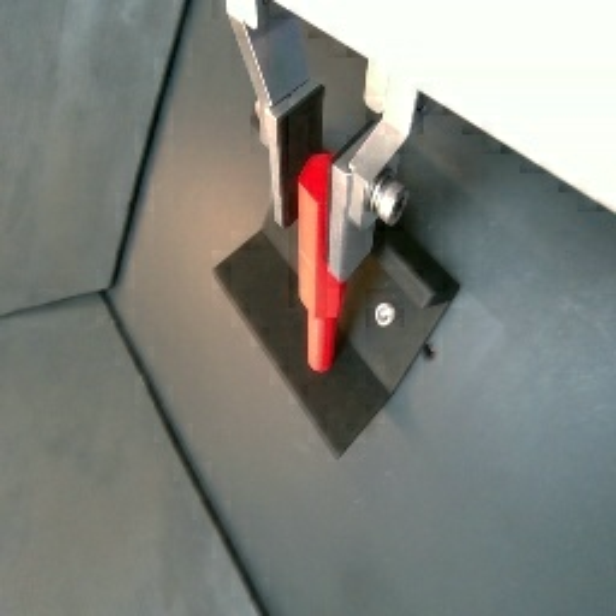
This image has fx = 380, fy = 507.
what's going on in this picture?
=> a metal two-finger gripper is around a red peg-like piece, right over a black fixture on a dark grey surface.
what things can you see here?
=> i can see a metal gripper, a red peg, a black fixture with a screw in it, and a dark grey panelled surface.
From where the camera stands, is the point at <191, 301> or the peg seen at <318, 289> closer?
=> peg seen at <318, 289>
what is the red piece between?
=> the two gripper fingers
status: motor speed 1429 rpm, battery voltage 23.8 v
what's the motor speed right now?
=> the motor speed is 1429 rpm.
